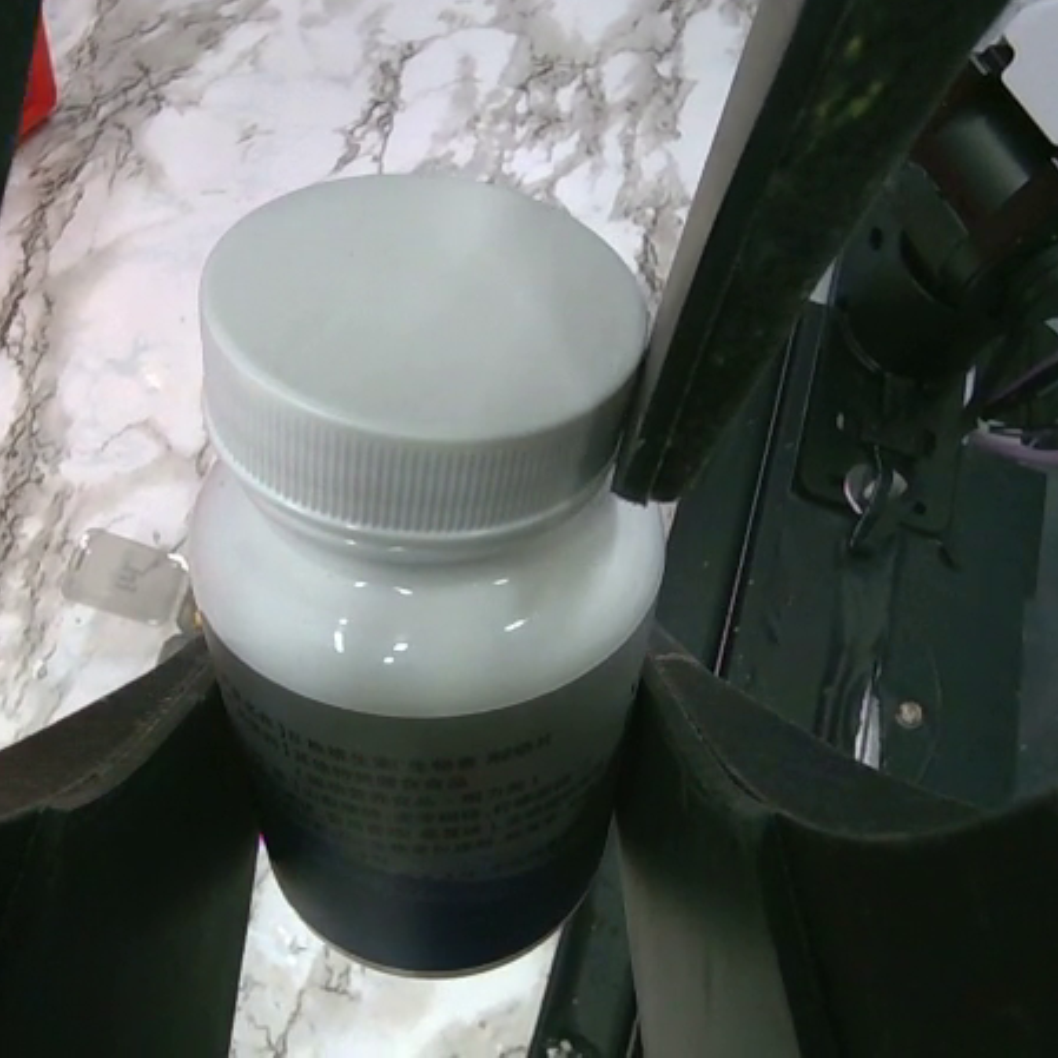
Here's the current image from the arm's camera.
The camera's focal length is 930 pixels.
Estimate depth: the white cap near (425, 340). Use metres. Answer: 0.073 m
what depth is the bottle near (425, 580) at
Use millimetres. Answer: 79 mm
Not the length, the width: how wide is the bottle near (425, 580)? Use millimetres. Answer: 45 mm
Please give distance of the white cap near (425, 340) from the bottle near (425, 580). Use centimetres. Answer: 2.0 cm
